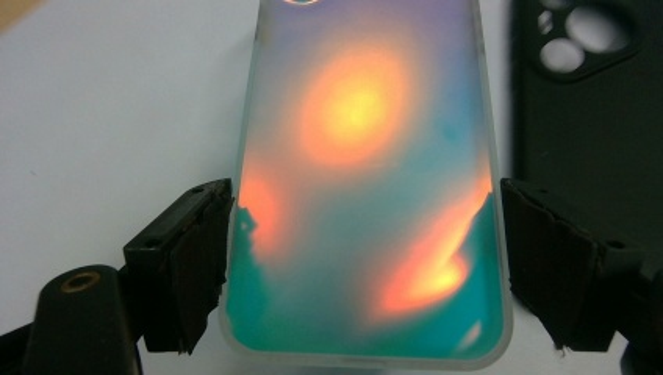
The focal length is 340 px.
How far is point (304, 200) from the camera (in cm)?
9.8
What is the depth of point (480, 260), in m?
0.090
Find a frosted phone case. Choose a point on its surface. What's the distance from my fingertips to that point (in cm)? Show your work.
Where the fingertips would meet: pixel (360, 210), depth ≈ 11.4 cm
Frosted phone case: pixel (365, 286), depth ≈ 9.1 cm
Forward = object depth − fingertip depth = 9.1 − 11.4 = -2.3 cm
Right of the fingertips ≈ -0.1 cm
Down from the fingertips ≈ 1.9 cm
Distance = √(forward² + right² + down²) = √((-2.3)² + (-0.1)² + 1.9²) = 3.0 cm
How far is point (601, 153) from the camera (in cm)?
14.0
